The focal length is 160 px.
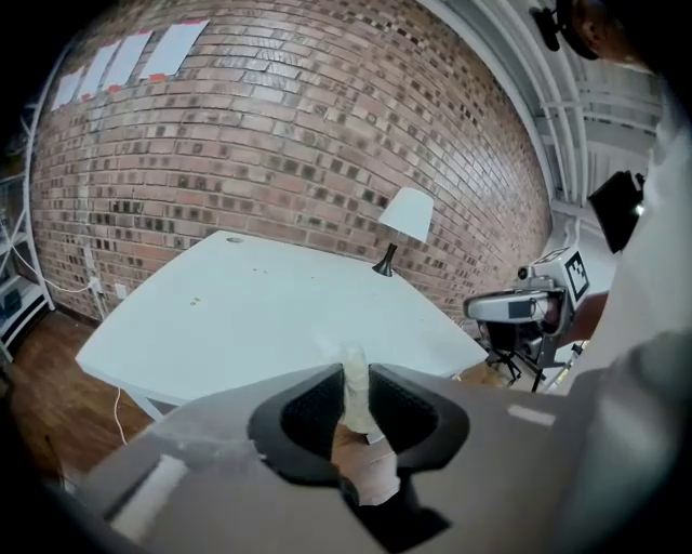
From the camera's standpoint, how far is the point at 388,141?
0.547 m

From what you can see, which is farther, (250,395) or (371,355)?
(371,355)

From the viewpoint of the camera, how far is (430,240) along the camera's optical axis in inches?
33.97

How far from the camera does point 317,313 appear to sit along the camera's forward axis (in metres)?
0.305

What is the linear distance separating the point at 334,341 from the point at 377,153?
0.713m

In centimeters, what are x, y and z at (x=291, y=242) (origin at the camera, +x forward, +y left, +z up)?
(63.7, 24.7, 16.5)

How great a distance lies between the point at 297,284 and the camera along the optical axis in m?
0.376

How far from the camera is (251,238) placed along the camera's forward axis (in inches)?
21.19

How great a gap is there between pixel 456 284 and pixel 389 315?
104.4cm

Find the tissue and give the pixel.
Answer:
(353, 354)

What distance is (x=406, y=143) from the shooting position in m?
0.568

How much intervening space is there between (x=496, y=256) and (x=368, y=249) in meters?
1.334

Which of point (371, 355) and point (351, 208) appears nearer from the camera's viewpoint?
point (371, 355)

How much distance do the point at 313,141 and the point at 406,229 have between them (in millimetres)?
474

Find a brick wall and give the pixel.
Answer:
[269,118]

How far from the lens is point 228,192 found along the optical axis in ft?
1.525

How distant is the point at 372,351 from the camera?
0.265 m

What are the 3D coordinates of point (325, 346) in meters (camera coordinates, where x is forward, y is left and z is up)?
(0.240, 0.040, -0.098)

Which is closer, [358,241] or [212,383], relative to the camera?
[212,383]
